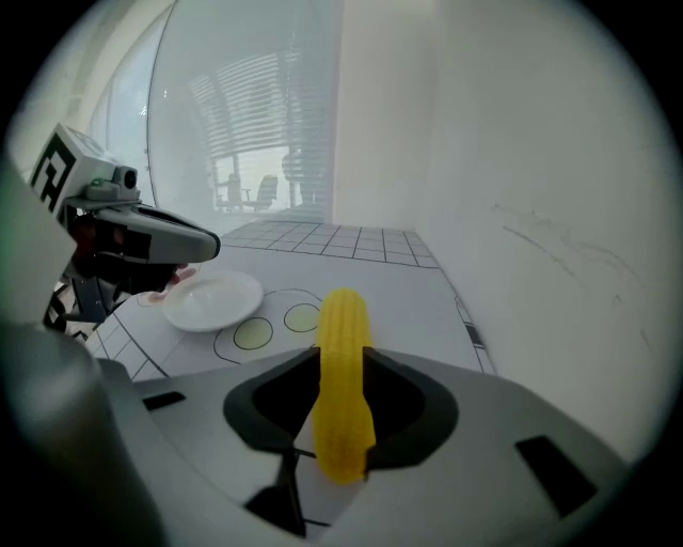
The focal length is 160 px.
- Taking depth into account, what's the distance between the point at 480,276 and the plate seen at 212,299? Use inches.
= 15.2
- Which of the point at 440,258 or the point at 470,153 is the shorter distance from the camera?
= point at 470,153
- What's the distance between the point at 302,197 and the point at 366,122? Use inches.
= 11.9
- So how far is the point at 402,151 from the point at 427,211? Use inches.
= 7.3
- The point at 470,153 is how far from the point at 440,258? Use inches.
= 8.2
